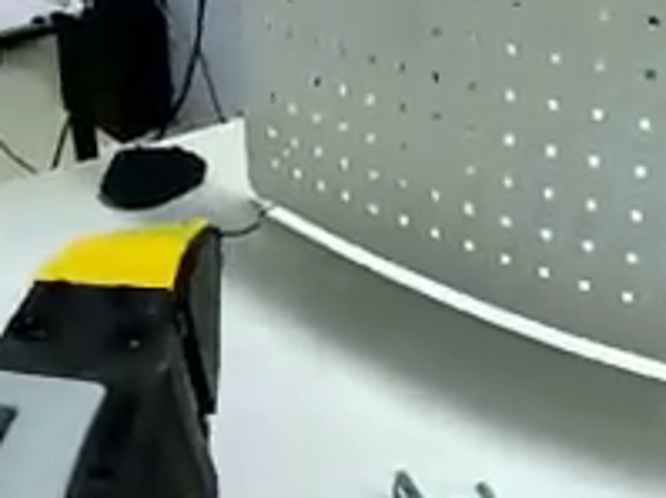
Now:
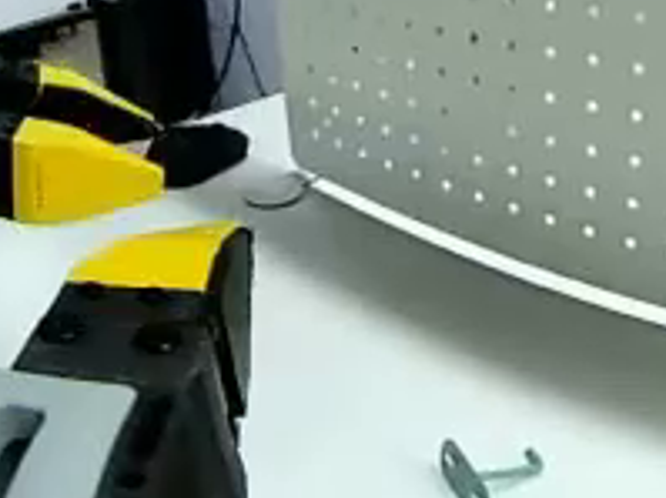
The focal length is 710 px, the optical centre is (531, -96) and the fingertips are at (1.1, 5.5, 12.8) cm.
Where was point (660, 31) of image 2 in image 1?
[622, 80]
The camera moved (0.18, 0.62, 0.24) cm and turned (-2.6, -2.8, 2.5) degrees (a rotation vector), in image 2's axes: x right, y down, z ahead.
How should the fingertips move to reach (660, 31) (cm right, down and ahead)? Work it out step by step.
Match in image 1: (622, 80)
Lens distortion: too large to triangulate
Depth by eye ≈ 33.4 cm
Right of the camera ≈ 6.2 cm
Down from the camera ≈ 6.1 cm
From the fingertips = (right, down, depth) − fingertips = (6.2, 6.1, 33.4) − (1.1, 5.5, 12.8) = (5.1, 0.6, 20.6) cm
Would the fingertips close on that exact spot? no
